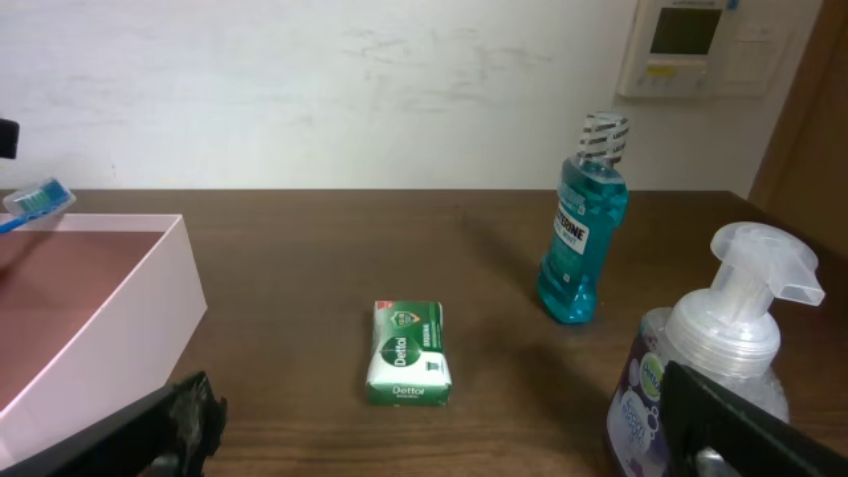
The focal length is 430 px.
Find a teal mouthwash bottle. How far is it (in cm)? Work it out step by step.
Location: (592, 190)
Endpoints: (565, 322), (610, 113)
Apparent span = √((610 − 565)² + (322 − 113)²) = 214 px
Physical span ≈ 17.6 cm
Depth = focal length × physical span ÷ apparent span = 430 × 17.6 ÷ 214 = 35.4 cm
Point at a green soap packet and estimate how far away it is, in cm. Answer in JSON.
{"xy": [407, 382], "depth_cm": 28.4}
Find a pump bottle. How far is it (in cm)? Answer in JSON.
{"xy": [713, 333], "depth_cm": 19.3}
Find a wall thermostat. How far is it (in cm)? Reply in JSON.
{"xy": [705, 47], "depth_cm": 56.2}
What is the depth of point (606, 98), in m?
0.593
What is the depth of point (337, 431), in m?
0.278
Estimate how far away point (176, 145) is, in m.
0.573
